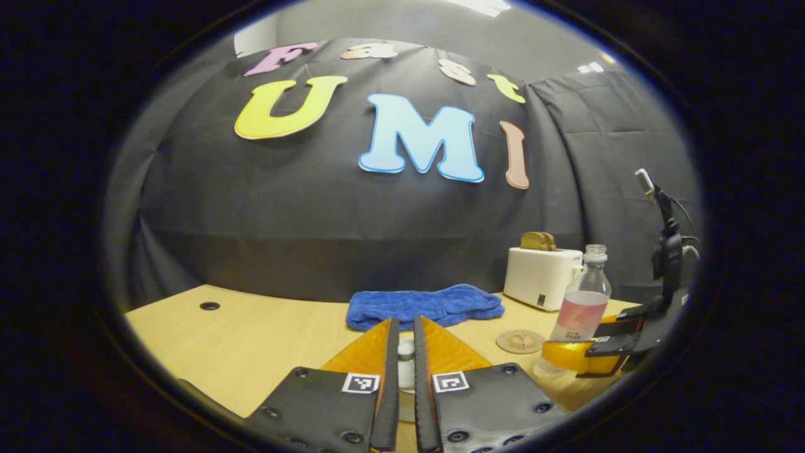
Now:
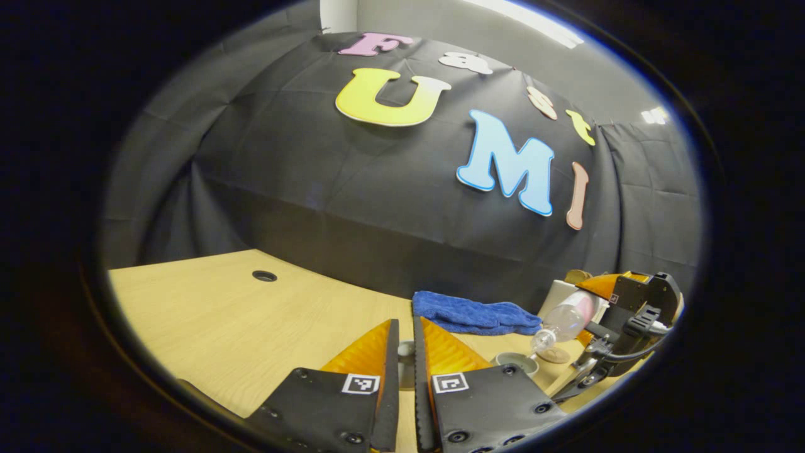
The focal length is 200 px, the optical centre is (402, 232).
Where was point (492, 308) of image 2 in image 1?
[442, 295]
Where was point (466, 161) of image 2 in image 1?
[368, 148]
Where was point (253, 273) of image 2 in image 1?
[200, 305]
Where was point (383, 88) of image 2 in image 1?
[279, 99]
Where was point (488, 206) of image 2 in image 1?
[404, 188]
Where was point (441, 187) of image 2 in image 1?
[348, 181]
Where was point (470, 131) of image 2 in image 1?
[371, 116]
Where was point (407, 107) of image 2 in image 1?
[300, 111]
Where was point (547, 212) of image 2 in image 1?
[478, 178]
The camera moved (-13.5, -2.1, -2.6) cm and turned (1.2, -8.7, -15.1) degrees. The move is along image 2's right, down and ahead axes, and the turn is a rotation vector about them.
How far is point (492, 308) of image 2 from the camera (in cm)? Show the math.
In image 1: (442, 295)
Lens distortion: too large to triangulate
Depth ≈ 50.4 cm
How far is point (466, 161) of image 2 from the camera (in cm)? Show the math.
In image 1: (368, 148)
Lens distortion: too large to triangulate
Depth ≈ 53.9 cm
